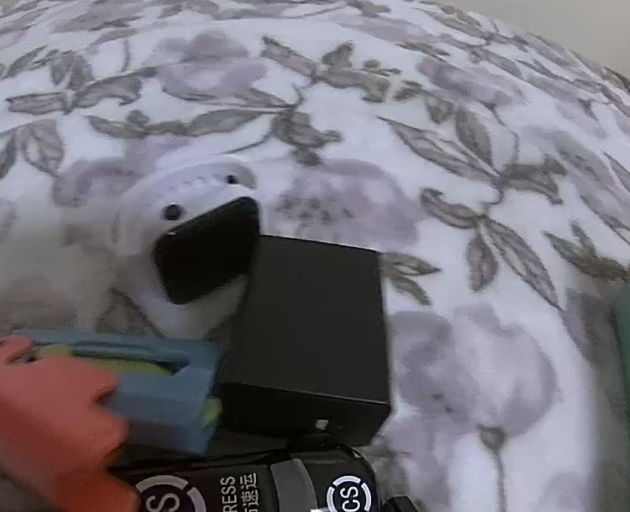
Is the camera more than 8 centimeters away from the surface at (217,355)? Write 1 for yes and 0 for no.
1
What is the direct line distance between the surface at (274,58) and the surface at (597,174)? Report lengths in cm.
18.9
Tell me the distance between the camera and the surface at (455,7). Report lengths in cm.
35.9
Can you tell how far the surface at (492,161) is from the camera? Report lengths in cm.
21.2
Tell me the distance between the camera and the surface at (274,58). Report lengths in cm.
24.8
